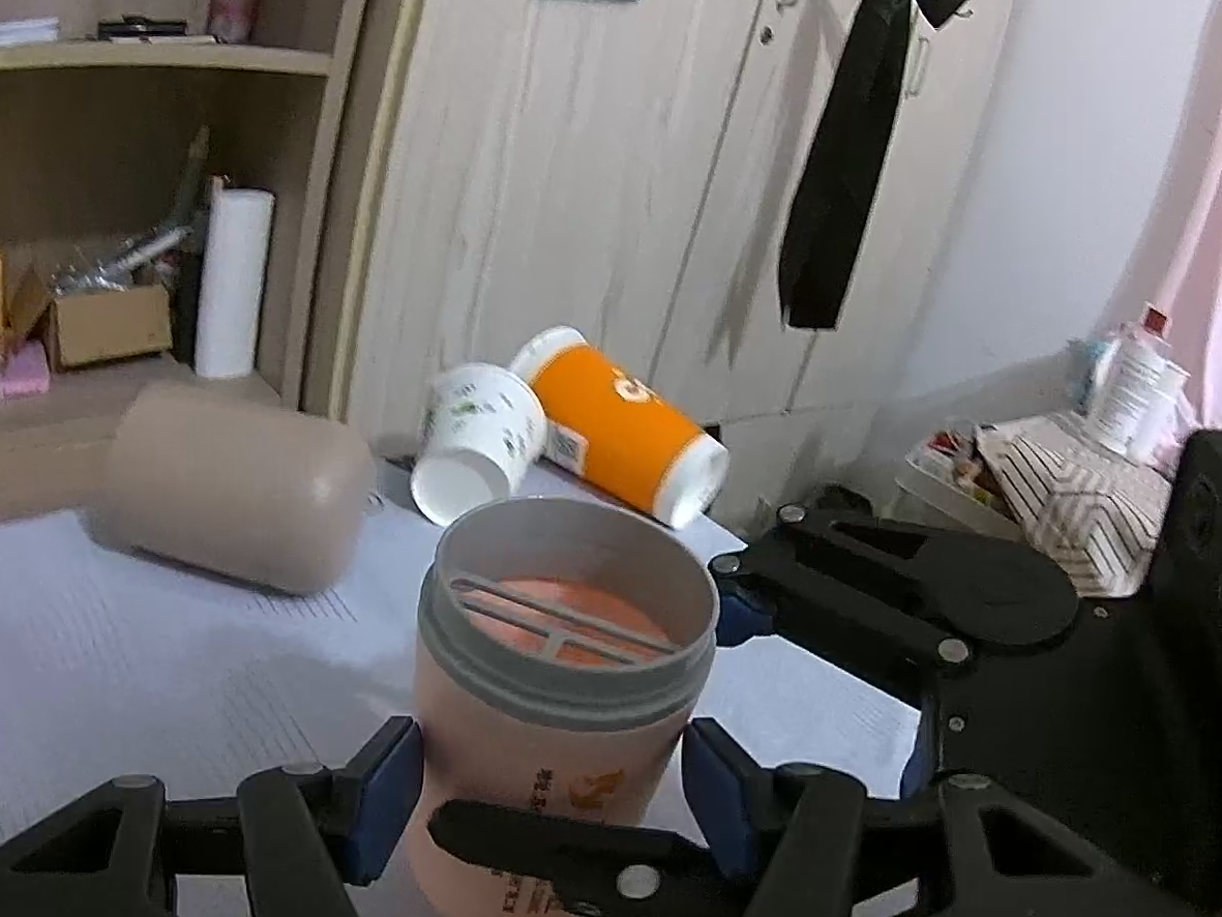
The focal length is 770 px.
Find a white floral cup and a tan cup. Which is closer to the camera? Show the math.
White floral cup: at (480, 442), depth ≈ 39.0 cm
Tan cup: at (237, 504), depth ≈ 29.5 cm
Compare the depths: 29.5 < 39.0
Closer: tan cup
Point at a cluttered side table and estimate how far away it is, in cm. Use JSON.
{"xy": [1054, 473], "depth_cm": 63.0}
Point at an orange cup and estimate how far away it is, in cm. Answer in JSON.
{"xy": [620, 437], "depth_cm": 46.3}
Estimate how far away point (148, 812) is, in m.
0.081
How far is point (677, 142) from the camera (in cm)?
70.9
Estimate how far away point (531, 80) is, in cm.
57.6
